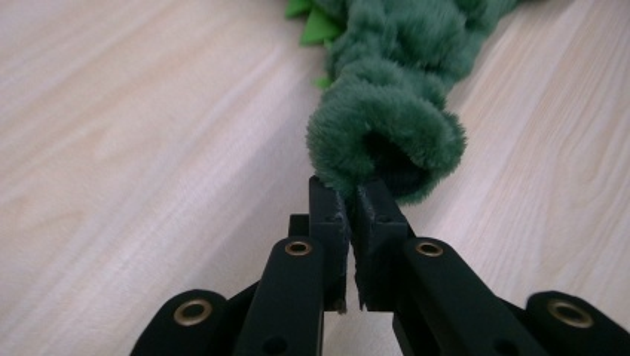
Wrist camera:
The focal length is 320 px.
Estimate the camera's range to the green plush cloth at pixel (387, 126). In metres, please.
Depth: 0.093 metres.
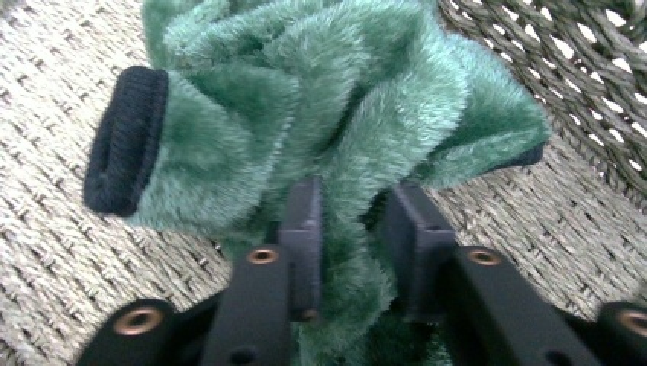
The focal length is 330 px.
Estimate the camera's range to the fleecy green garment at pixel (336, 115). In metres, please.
Depth: 0.098 metres.
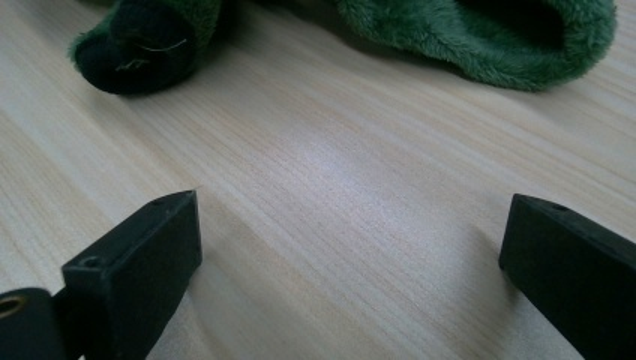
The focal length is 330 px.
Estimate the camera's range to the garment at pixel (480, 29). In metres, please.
Depth: 0.135 metres.
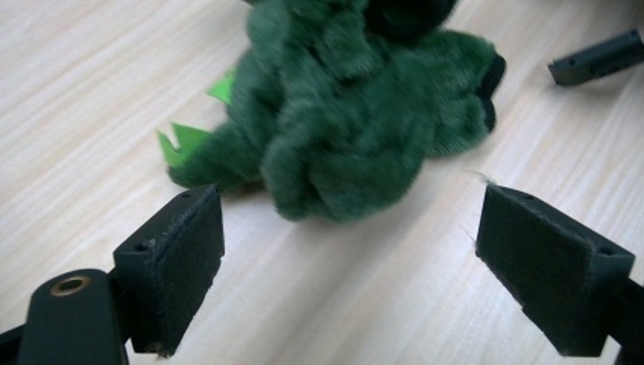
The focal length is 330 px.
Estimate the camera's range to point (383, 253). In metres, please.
Depth: 0.171 metres.
